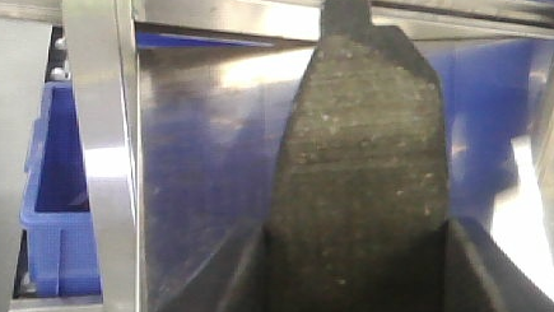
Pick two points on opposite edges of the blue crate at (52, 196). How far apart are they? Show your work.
Real span: about 28.6 cm
Edges: (40, 112), (66, 295)
Span in pixels = sqrt((66 - 40)^2 + (295 - 112)^2) = 185 px
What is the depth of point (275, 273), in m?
0.116
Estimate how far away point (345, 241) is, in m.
0.117
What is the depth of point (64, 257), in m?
0.886
